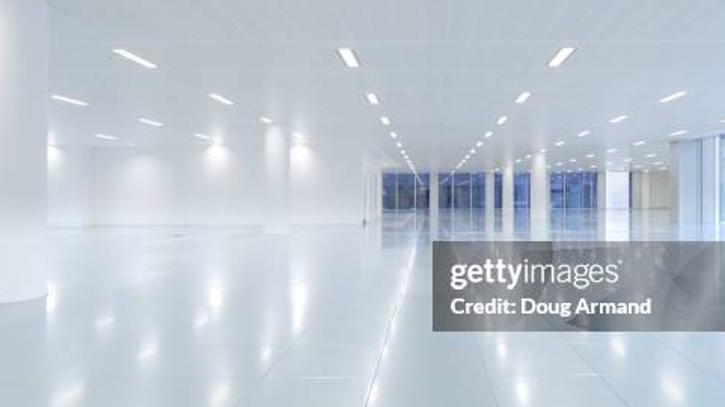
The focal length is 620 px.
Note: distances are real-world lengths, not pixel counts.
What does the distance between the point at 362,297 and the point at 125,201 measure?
31.5m

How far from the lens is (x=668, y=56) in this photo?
47.5ft

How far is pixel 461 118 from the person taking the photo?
25010 mm

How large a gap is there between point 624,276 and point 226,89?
12.5 meters

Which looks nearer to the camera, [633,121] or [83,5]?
[83,5]

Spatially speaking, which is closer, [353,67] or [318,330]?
[318,330]

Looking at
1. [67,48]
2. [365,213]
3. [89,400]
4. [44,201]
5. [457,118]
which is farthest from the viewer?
[365,213]

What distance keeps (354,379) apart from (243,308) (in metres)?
3.97

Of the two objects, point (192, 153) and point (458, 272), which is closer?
point (458, 272)

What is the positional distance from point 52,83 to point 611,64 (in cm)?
1525

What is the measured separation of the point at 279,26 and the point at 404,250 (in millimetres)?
9707

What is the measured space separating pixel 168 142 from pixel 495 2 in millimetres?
28605

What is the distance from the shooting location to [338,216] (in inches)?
1462

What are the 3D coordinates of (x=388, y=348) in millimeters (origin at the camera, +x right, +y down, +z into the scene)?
(281, 1604, 6871)

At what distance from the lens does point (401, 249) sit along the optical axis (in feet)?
66.6

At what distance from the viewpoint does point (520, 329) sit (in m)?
7.95

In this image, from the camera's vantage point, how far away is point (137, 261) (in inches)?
653

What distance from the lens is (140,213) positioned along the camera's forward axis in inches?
1498

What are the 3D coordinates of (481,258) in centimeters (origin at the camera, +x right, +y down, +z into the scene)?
(298, 138, 1568)

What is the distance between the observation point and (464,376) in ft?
19.2

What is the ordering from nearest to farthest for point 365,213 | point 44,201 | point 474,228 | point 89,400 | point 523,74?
point 89,400
point 44,201
point 523,74
point 474,228
point 365,213

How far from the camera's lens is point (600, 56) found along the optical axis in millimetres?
14327

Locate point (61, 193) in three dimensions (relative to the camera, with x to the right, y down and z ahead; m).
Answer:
(-18.19, -0.59, 37.13)
